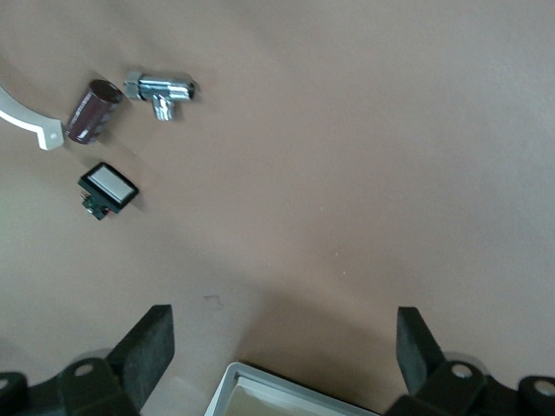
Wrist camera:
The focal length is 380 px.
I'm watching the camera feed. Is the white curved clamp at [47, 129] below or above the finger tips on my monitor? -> above
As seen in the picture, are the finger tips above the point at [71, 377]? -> yes
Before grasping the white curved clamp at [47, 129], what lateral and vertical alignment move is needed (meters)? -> left by 0.249, up by 0.097
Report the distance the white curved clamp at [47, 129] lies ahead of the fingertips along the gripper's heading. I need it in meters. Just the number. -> 0.220
